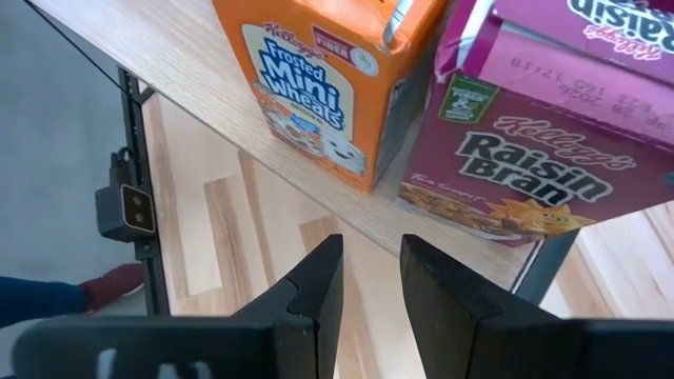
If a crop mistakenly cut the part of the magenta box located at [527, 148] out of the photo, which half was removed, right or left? Right.
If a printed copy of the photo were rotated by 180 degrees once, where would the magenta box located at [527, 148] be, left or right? Left.
